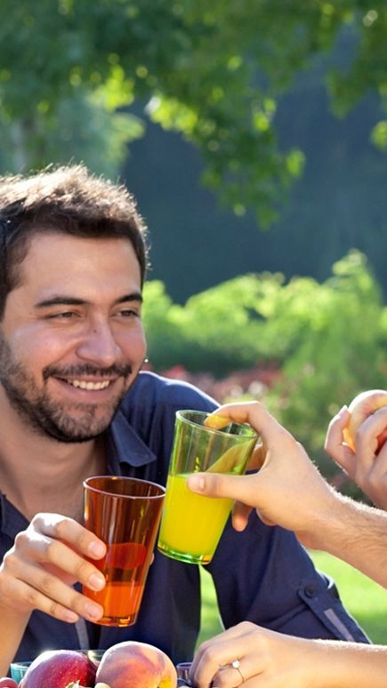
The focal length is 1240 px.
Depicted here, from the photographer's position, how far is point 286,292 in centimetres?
1516

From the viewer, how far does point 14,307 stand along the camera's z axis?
313 centimetres

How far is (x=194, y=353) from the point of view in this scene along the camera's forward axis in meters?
16.9

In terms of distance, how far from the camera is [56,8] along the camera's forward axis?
10336 millimetres

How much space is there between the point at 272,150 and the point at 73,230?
9378mm

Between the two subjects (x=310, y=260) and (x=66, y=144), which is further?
(x=310, y=260)

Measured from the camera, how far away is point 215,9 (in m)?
9.51

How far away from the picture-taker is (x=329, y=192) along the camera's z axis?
184 ft

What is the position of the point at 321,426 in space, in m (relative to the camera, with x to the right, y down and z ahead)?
(1.15, 0.74, 11.13)

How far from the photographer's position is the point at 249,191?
11.9 m

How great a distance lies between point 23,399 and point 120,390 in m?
0.24

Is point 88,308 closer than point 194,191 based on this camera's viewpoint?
Yes

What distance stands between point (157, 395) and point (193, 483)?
42.4 inches

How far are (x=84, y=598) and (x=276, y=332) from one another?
13.2 meters

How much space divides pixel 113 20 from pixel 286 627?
806cm

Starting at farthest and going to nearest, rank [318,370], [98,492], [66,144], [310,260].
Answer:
[310,260] > [66,144] > [318,370] > [98,492]

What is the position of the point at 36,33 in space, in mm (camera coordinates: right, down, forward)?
(-1279, -2541, 10125)

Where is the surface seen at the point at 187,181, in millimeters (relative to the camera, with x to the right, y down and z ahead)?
(-297, -7735, 59031)

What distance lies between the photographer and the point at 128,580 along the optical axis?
7.39ft

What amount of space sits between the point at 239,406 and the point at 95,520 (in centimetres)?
37

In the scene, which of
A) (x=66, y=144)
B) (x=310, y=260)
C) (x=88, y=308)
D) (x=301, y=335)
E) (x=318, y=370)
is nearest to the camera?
(x=88, y=308)

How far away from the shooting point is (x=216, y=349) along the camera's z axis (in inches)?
669
